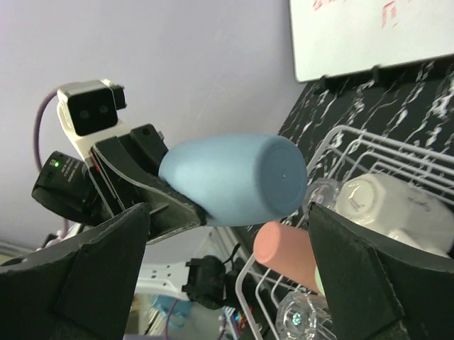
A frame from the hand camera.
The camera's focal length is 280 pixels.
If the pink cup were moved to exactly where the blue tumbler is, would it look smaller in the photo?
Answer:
no
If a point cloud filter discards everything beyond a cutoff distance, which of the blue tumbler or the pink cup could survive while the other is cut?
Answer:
the blue tumbler
